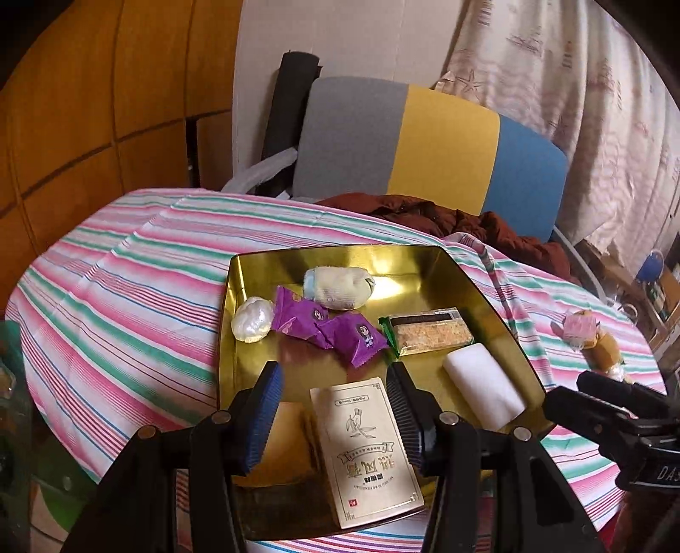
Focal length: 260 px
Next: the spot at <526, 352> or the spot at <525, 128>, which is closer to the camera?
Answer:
The spot at <526, 352>
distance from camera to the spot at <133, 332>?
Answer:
24.4 centimetres
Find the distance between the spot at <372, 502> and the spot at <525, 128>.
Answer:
121.0 centimetres
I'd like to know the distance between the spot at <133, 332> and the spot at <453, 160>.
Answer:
104.3 centimetres
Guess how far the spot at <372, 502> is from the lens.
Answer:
11.5 centimetres
